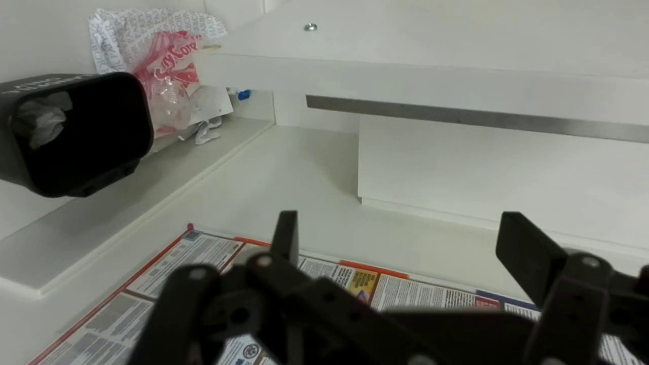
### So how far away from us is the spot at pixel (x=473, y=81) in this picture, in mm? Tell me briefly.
Looking through the camera, the spot at pixel (x=473, y=81) is about 164 mm away.

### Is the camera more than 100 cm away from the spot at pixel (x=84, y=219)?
No

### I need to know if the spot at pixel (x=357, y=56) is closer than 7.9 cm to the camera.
No

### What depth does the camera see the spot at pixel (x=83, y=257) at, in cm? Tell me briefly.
The depth of the spot at pixel (x=83, y=257) is 52.4 cm.

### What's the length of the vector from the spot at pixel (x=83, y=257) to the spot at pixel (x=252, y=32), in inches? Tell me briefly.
From the spot at pixel (x=83, y=257) to the spot at pixel (x=252, y=32) it is 18.2 in.

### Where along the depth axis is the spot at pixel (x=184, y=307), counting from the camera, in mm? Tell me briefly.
The camera sees the spot at pixel (x=184, y=307) at a depth of 93 mm.

